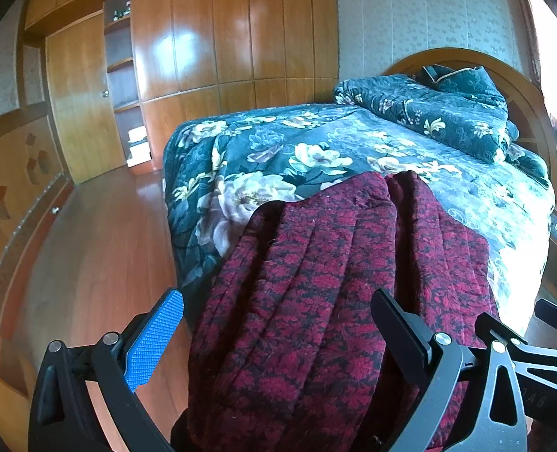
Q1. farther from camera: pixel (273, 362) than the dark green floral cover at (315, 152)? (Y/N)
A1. N

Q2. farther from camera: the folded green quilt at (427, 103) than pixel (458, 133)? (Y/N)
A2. Y

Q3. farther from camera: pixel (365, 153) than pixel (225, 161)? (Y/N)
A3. Y

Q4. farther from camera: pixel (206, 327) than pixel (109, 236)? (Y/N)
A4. N

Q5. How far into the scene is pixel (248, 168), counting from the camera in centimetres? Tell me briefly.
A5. Pixel (248, 168) lies at roughly 56.5 centimeters from the camera.

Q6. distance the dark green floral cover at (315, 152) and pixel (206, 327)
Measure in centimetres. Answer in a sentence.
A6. A string stretched from the dark green floral cover at (315, 152) to pixel (206, 327) would measure 56.2 centimeters.

